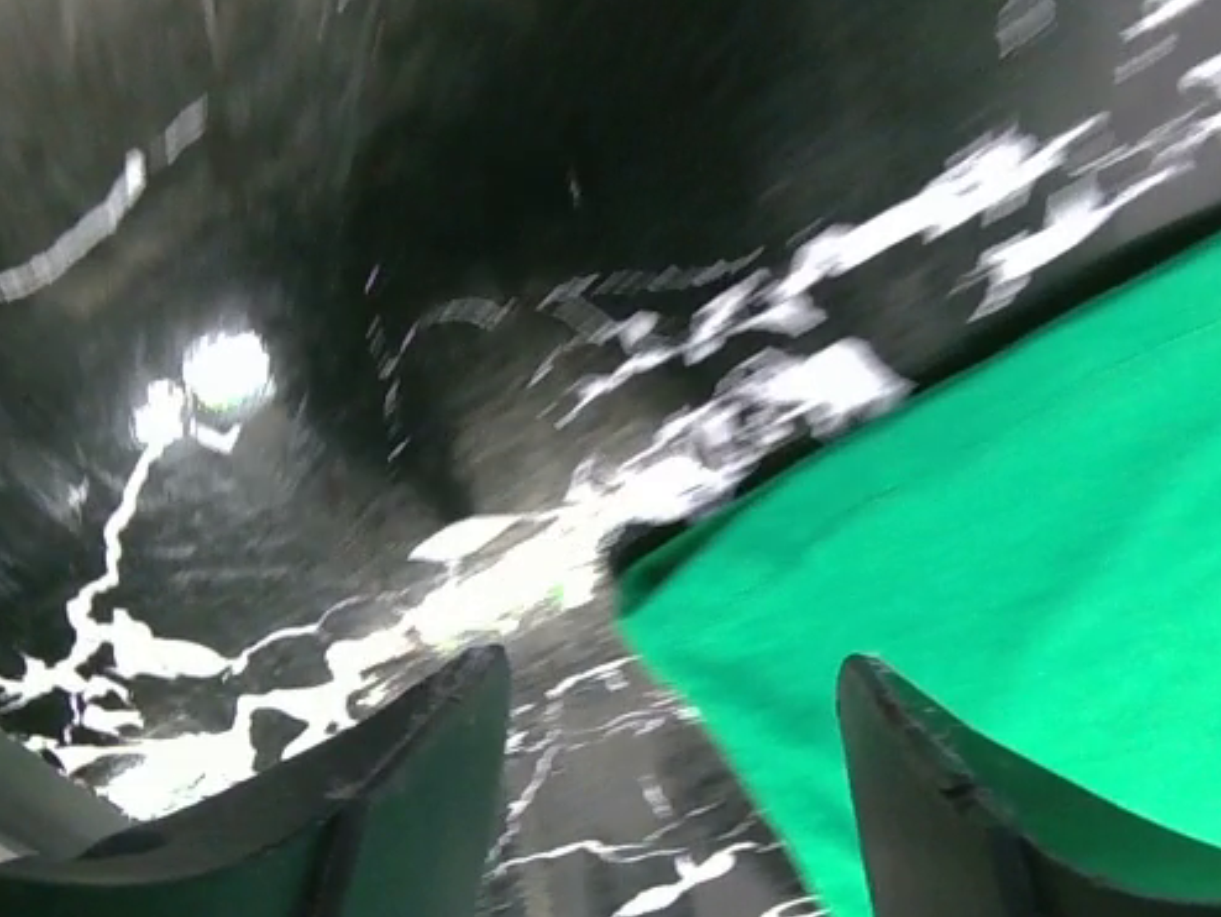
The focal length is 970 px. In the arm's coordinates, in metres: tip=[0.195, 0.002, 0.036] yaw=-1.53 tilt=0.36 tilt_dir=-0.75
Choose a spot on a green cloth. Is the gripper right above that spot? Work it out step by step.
Green cloth: at (1167, 542)
Where the gripper would land: (643, 594)
Error right in the picture ~ 0.114 m
Error up in the picture ~ -0.011 m, ignoring height (the point only appears above the landing spot because of the viewpoint)
Picture right, in the arm's axes = (cos(yaw), sin(yaw)) = (cos(-1.53), sin(-1.53)) = (0.041, -0.999)
Picture up, in the arm's axes = (-sin(yaw), cos(yaw)) = (0.999, 0.041)
Move = error right * picture right + error up * picture up = 0.114 * (0.041, -0.999) + (-0.011) * (0.999, 0.041) = (-0.006, -0.114) m
Goal = tip + move = (0.195, 0.002) + (-0.006, -0.114) = (0.189, -0.112) m
Length of the move = sqrt((-0.006)**2 + (-0.114)**2) = 0.114 m
Lined up (within 0.02 m)? 0.114 >= 0.02, so no
